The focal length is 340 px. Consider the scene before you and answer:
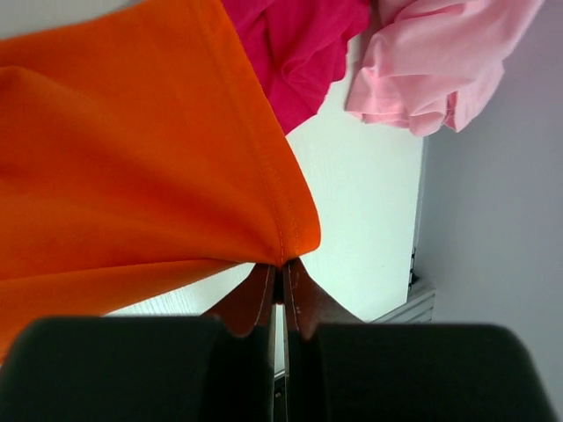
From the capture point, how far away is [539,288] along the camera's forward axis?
1.362 ft

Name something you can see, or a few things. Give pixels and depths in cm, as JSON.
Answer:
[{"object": "pink t-shirt", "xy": [431, 53], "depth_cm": 27.6}, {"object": "orange t-shirt", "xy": [132, 158], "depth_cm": 19.2}, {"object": "crimson t-shirt", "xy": [295, 44], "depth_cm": 26.5}]

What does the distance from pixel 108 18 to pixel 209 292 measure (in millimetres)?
253

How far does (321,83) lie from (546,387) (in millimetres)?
486

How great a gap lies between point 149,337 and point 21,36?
25.3 centimetres

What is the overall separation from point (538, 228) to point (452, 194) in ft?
0.374

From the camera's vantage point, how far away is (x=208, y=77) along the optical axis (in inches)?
7.62

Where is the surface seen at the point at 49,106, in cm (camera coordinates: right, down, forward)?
(-13.4, -6.3, 19.6)

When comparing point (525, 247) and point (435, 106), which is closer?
point (435, 106)

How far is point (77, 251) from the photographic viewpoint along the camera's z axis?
0.184 metres

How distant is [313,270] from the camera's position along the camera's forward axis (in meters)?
0.421

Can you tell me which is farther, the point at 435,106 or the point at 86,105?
the point at 435,106

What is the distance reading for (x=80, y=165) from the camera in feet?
0.650

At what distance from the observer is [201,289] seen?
0.353 meters

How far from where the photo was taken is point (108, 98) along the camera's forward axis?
20.4 cm

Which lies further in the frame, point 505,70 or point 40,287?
point 505,70

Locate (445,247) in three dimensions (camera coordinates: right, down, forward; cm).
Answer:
(25.0, 4.9, 52.4)

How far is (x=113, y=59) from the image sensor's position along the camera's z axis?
0.210m
